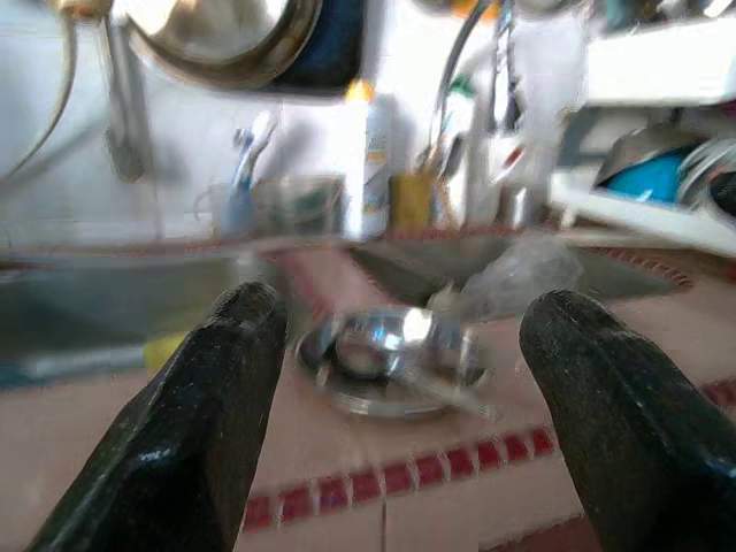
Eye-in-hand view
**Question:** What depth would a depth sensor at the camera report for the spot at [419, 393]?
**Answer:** 31.0 centimetres.

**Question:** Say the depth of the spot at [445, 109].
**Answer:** 77.7 centimetres.

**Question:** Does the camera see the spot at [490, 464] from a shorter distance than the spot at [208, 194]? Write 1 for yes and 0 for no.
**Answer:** 1

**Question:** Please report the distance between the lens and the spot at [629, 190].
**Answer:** 80.6 centimetres.

